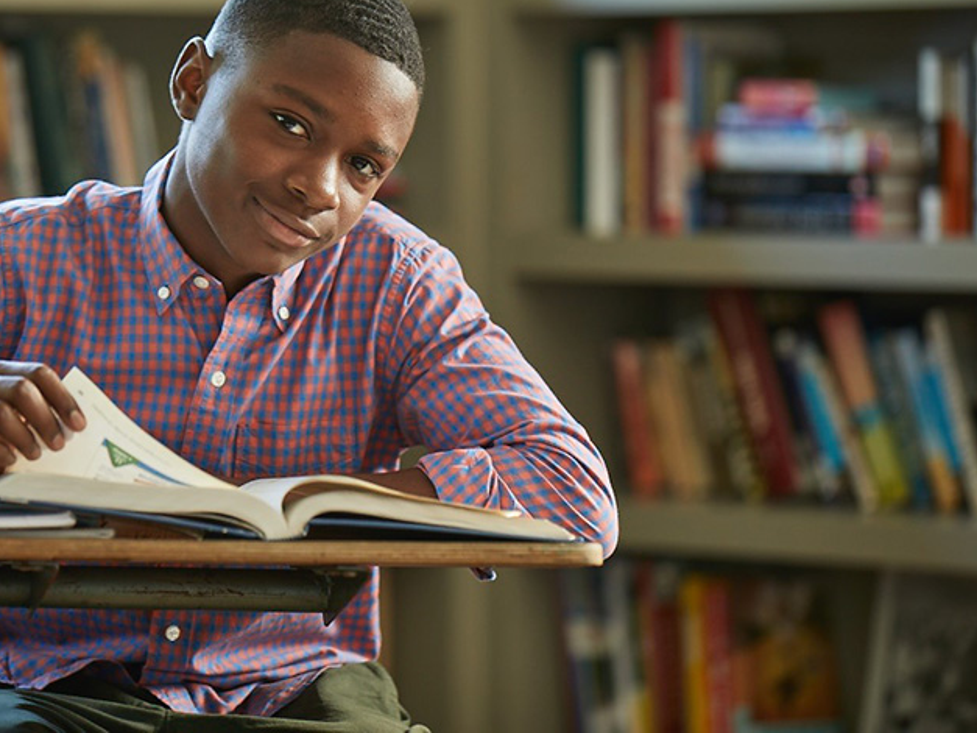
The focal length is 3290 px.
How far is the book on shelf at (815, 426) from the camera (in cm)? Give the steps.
Edge pixels: (788, 328), (842, 501)
Real size ≈ 27.6 cm
Size in the image = sqrt((842 - 788)^2 + (501 - 328)^2) = 181 px
Depth = focal length * real size / size in the image = 3290 * 27.6 / 181 = 501.7 cm
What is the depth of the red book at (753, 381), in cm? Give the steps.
Edge pixels: (728, 289), (790, 496)
Real size ≈ 33.2 cm
Size in the image = sqrt((790 - 728)^2 + (496 - 289)^2) = 216 px
Depth = focal length * real size / size in the image = 3290 * 33.2 / 216 = 505.7 cm
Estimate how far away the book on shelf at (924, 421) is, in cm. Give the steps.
Edge pixels: (904, 329), (956, 512)
Real size ≈ 28.3 cm
Size in the image = sqrt((956 - 904)^2 + (512 - 329)^2) = 190 px
Depth = focal length * real size / size in the image = 3290 * 28.3 / 190 = 490.0 cm
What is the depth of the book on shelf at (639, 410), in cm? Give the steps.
Edge pixels: (623, 339), (650, 498)
Real size ≈ 25.6 cm
Size in the image = sqrt((650 - 623)^2 + (498 - 339)^2) = 161 px
Depth = focal length * real size / size in the image = 3290 * 25.6 / 161 = 523.1 cm
